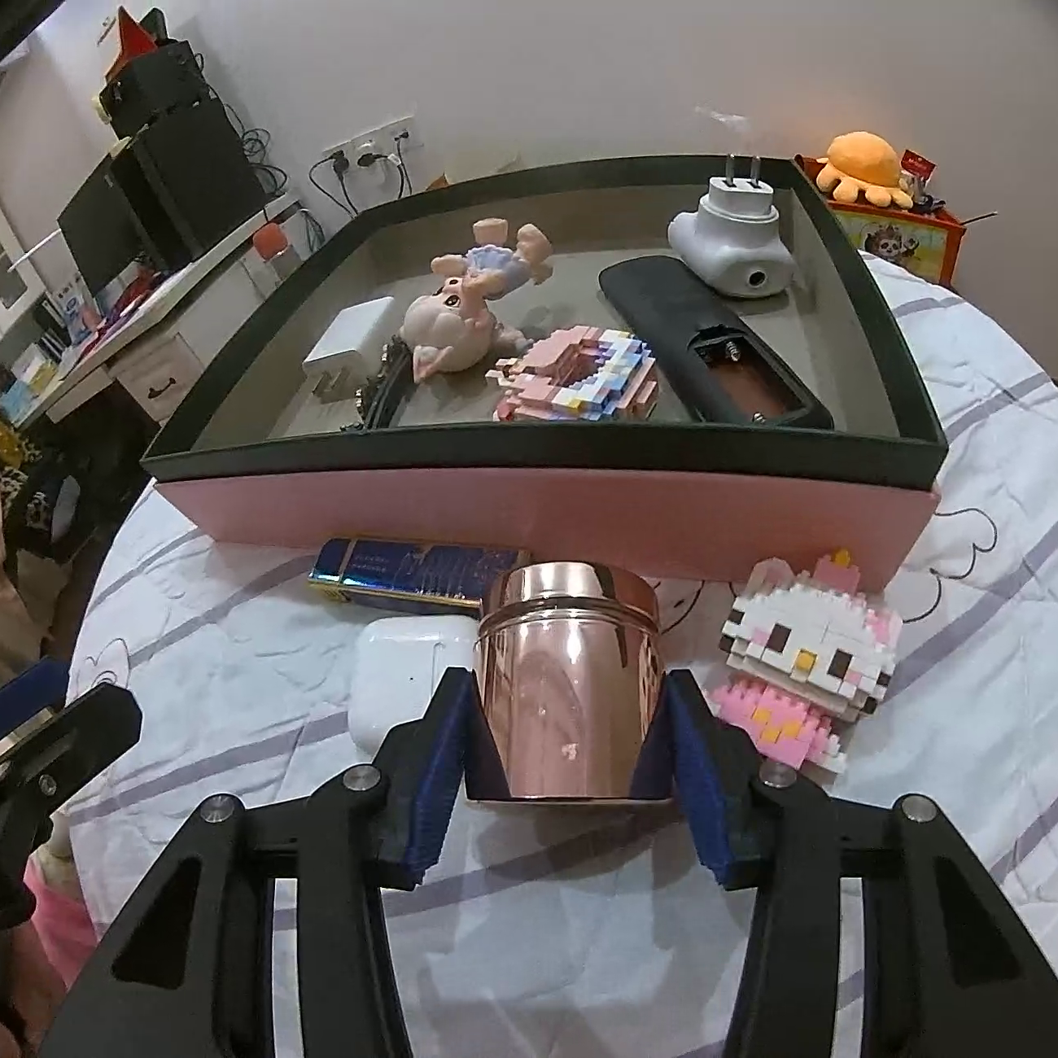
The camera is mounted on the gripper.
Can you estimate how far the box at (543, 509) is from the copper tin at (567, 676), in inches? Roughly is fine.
Just about 2 in.

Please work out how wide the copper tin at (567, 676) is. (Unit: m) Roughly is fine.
Around 0.04 m, I'd say.

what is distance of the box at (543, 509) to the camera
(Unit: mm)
Somewhere near 130 mm.

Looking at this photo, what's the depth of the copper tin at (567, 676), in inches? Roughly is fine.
I'd estimate 4 in.

